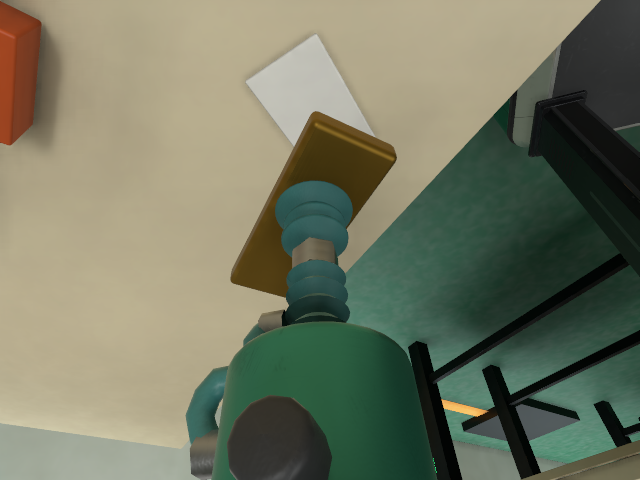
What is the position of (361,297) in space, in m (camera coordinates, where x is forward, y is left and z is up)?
(1.692, -0.181, -0.251)

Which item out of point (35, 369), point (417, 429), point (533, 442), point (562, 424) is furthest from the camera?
point (533, 442)

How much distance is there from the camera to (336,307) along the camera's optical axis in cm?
9.2

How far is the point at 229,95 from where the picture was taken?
25.9 centimetres

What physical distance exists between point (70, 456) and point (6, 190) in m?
1.96

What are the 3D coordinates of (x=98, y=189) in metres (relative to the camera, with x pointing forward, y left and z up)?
(0.307, 0.176, 0.040)

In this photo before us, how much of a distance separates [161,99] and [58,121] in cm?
7.6

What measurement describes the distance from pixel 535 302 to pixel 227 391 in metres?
1.98

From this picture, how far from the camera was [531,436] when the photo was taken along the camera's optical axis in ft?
9.22

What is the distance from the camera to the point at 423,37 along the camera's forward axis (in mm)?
238

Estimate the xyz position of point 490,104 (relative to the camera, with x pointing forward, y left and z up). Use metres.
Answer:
(0.270, -0.119, 0.094)

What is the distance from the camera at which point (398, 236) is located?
1.44m

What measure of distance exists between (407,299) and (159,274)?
1.46 meters

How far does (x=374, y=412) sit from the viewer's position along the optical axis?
0.201ft

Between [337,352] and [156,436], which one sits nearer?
[337,352]

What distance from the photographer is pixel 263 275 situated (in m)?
0.14

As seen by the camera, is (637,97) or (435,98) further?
(637,97)

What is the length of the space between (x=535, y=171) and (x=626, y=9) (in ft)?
1.98

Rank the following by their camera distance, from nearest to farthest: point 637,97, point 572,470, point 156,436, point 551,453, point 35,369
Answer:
1. point 35,369
2. point 156,436
3. point 637,97
4. point 572,470
5. point 551,453

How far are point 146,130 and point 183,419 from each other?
51.5 centimetres

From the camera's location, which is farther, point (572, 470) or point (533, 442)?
point (533, 442)

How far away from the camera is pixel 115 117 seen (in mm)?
266

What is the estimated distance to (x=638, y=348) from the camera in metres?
2.09
